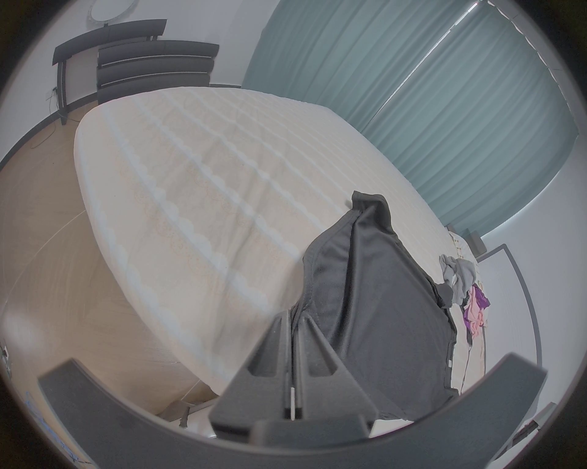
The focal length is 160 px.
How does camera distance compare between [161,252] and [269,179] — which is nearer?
[161,252]

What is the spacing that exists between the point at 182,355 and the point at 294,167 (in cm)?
33.6

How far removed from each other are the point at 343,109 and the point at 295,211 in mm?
1604

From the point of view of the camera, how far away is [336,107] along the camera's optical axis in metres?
1.250

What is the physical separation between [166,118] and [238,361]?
401 mm

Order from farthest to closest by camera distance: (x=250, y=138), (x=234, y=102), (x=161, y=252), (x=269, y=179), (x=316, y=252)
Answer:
(x=234, y=102) > (x=250, y=138) > (x=269, y=179) > (x=316, y=252) > (x=161, y=252)

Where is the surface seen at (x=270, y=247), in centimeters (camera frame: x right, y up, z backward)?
(-2.8, -1.6, -19.0)

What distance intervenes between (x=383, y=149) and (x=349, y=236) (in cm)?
149.6

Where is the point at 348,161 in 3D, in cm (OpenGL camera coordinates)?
(18.8, 24.9, -48.9)

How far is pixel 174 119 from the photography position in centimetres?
21.8

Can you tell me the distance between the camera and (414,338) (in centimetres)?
21.5

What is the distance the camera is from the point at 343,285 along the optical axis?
201 millimetres

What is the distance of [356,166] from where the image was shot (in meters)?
0.496

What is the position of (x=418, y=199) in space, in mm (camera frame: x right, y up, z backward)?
(810, 227, -851)

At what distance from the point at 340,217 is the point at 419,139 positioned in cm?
150.5

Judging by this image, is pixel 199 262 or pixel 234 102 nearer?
pixel 199 262

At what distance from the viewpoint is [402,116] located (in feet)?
3.290

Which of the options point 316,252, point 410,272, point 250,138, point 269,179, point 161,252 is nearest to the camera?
point 161,252

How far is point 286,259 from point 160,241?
14.3cm

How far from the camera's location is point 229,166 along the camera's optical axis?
22.5cm

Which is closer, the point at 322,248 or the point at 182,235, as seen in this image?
the point at 182,235

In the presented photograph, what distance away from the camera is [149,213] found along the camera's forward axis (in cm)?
13.7

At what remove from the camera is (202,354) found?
0.107 m
